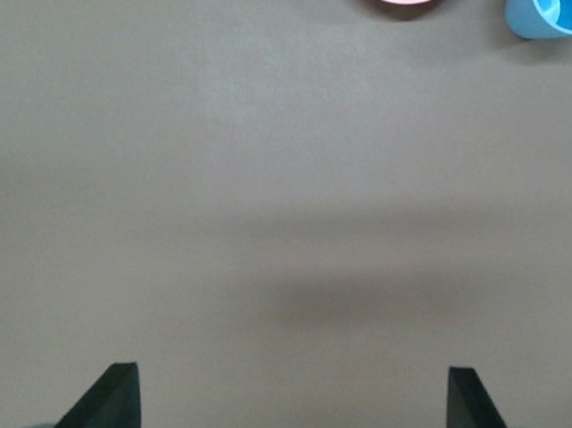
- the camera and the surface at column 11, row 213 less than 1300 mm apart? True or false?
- True.
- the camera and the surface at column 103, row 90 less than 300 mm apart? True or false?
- False.
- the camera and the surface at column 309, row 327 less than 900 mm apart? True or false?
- True.
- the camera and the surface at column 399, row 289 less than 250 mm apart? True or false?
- False.
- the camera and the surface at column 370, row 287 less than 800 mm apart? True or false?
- True.
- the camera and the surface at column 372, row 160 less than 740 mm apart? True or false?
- True.
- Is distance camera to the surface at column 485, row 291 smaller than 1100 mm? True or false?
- True.
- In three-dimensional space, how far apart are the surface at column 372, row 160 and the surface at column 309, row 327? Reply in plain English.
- From the surface at column 372, row 160 to the surface at column 309, row 327 it is 188 mm.
